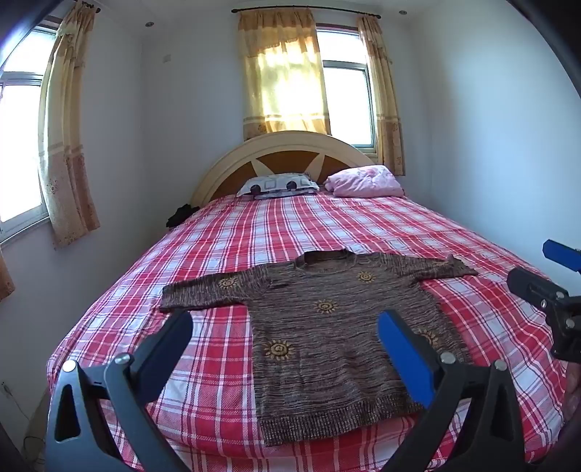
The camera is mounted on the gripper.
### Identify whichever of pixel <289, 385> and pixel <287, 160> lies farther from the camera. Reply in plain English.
The more distant is pixel <287, 160>.

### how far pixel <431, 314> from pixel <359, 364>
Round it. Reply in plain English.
About 0.2 m.

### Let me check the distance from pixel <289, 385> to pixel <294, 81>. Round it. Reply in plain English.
About 2.2 m.

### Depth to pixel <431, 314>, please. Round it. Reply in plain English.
About 0.4 m.

